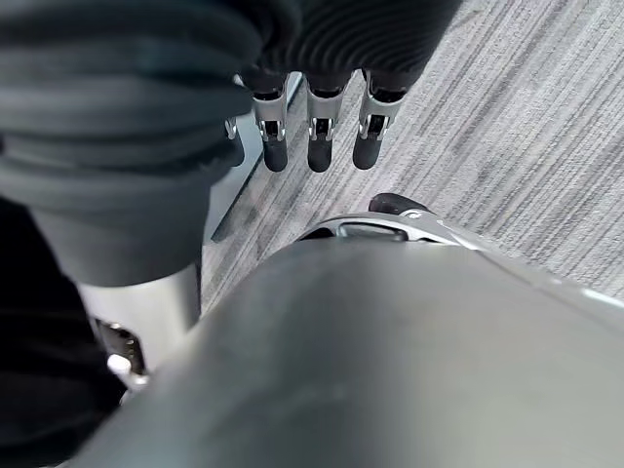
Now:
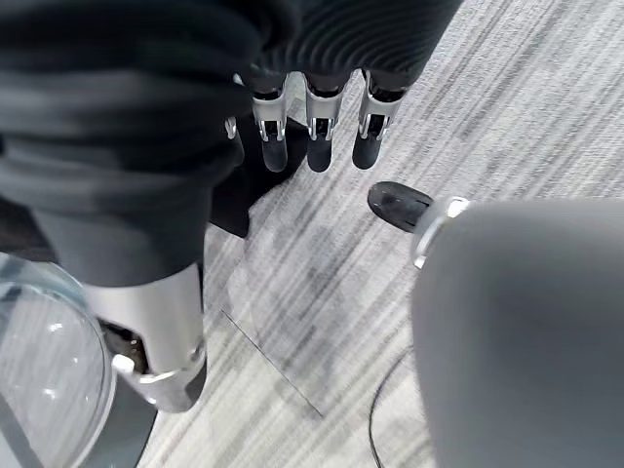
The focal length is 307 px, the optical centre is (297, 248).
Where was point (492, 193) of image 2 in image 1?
[483, 200]
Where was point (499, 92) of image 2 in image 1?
[486, 109]
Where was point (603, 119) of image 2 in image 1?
[583, 129]
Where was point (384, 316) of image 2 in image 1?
hidden
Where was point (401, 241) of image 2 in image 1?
hidden
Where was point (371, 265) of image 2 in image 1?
hidden
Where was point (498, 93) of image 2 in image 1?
[485, 110]
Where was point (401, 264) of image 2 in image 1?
hidden
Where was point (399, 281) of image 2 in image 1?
hidden
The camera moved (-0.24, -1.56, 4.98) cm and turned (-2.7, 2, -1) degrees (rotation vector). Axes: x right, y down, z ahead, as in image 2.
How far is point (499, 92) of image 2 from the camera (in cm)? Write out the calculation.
Same point in image 1: (486, 109)
Lens distortion: small
Without the rotation = (486, 109) rotated by (2.7, -2, 1) degrees = (478, 98)
Disparity in x = 478 − 499 = -21 px
Pixels from centre = 478 − 297 = 181 px
Depth = (focal length × move right − pixels from centre × move ahead) / disparity = (307 × (-0.24) − 181 × 4.98) / (-21) = (-73.68 − 901.38) / (-21) = -975.06 / (-21) = 46.4 cm
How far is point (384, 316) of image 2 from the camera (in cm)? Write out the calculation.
Same point in image 1: hidden, so can't triangulate
Depth ≈ 53.1 cm
